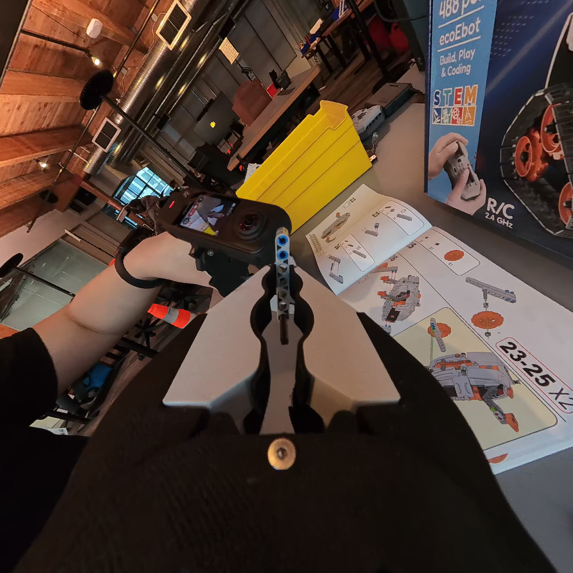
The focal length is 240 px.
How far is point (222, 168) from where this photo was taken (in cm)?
197.0

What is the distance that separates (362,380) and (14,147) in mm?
6660

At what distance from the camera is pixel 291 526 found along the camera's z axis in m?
0.041

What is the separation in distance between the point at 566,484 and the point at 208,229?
0.789 ft

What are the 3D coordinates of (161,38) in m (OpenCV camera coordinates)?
(-2.491, -4.926, 4.784)

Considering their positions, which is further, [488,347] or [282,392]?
[282,392]

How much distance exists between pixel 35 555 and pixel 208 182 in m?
3.143

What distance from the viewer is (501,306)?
16.8 centimetres

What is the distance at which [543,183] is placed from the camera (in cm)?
13.8

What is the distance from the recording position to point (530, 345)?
5.78 inches

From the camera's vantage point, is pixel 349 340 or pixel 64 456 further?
pixel 64 456

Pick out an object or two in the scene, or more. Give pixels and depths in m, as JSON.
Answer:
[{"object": "booklet", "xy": [433, 295], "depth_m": 0.203}, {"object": "yellow plastic bin", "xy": [309, 167], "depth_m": 0.399}, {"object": "black axle", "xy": [284, 331], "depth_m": 0.142}, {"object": "large blue toy box", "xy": [496, 124], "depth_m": 0.153}, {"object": "longer grey holed beam", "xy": [282, 279], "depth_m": 0.137}]

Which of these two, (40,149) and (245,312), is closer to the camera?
(245,312)

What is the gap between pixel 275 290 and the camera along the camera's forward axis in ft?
0.418

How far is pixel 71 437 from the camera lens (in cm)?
35.4

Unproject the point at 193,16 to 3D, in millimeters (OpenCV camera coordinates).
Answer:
(-1811, -5282, 4699)

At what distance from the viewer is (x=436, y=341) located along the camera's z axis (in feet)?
0.603
